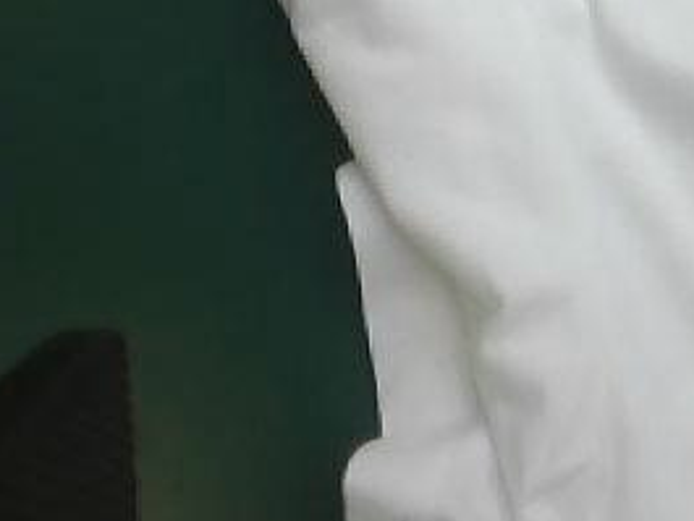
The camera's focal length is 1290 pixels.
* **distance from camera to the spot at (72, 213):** 38 cm
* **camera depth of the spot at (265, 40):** 37 cm
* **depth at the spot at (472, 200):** 33 cm
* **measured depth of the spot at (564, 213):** 34 cm
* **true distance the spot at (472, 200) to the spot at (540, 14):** 6 cm
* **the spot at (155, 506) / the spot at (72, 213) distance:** 8 cm
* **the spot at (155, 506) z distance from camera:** 37 cm
